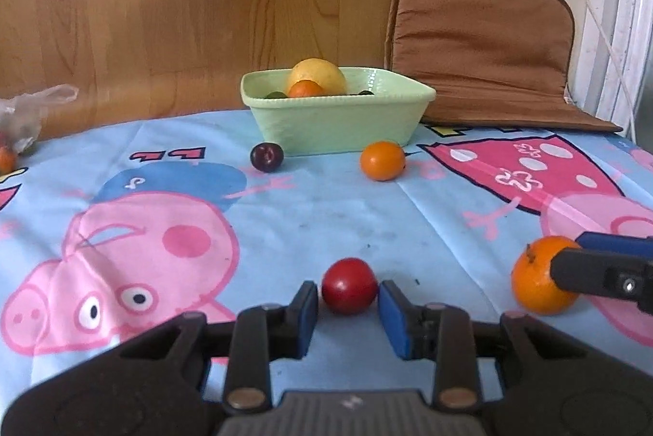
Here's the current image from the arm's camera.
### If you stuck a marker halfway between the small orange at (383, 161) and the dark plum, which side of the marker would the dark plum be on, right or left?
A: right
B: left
B

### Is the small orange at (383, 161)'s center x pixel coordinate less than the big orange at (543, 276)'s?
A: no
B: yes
B

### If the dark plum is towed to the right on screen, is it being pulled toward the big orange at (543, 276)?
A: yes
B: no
A

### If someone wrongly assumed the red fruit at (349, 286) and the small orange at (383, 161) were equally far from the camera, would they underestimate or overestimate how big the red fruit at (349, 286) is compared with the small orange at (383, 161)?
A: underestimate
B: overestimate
B

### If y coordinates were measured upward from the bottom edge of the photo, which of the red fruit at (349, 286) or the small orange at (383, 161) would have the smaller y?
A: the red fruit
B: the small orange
A

